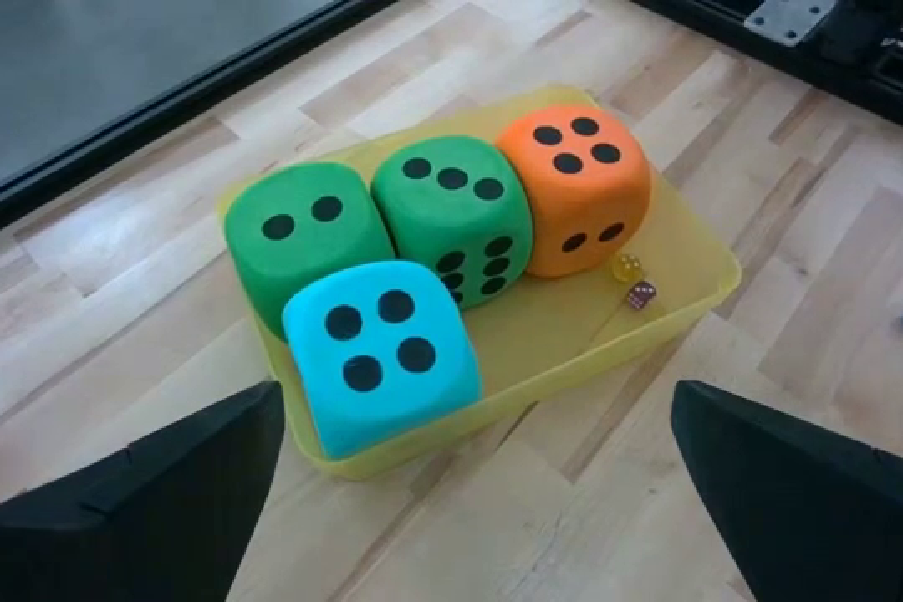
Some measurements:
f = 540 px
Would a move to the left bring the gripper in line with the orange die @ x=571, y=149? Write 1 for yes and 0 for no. 0
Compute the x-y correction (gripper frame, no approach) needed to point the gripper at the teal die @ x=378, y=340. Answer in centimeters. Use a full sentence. To line the gripper up with the teal die @ x=378, y=340 in its own frame, it should move 3.5 centimeters to the left and 4.2 centimeters down.
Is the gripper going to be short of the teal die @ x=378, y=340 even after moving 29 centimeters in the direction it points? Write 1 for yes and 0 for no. 0
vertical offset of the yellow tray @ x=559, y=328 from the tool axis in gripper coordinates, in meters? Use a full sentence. The up/down offset of the yellow tray @ x=559, y=328 from the tool axis, in the tool frame, is 0.077 meters down.
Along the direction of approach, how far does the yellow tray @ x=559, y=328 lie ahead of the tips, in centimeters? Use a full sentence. The yellow tray @ x=559, y=328 lies ahead of the gripper tips, along the gripper axis, by 22.5 centimeters.
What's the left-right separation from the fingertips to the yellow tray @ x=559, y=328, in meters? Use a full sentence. The off-center distance of the yellow tray @ x=559, y=328 from the gripper centerline is 0.070 meters to the right.
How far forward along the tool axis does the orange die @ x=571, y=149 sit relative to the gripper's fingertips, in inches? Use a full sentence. The approach depth from the fingertips to the orange die @ x=571, y=149 is about 9.1 inches.
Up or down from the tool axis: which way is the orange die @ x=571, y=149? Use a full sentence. For pointing at the orange die @ x=571, y=149, the required vertical shift in the gripper's own frame is up.
